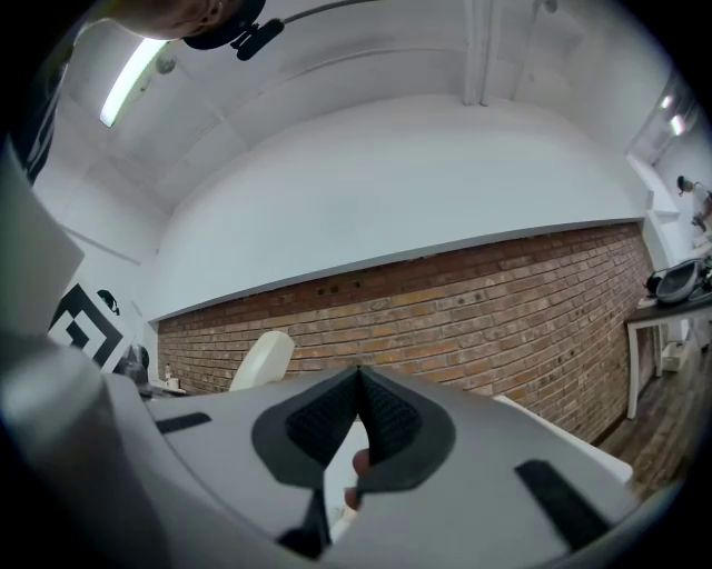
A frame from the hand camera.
Compute the depth of point 354,321 in camera coordinates. Measure in m. Tell me briefly.

Its depth is about 0.768 m.

Can you see whether point 476,353 or point 342,217 is farther from the camera? Tell me briefly.

Point 342,217 is further.

Which one's nearer, point 203,255 or point 411,327? Tell me briefly.

Point 411,327 sits closer.

Can you tell how far point 422,229 is from the camera? Measure in m. Tell me briefly.

Looks like 0.667 m.

I'd like the distance from the camera to point 258,291. Measure in m. Tell me briefly.

Somewhere near 0.851 m.

In three-dimensional space, how far apart are point 411,327 and point 476,353? Measure in m. Tell me briefly.

About 0.313 m apart.

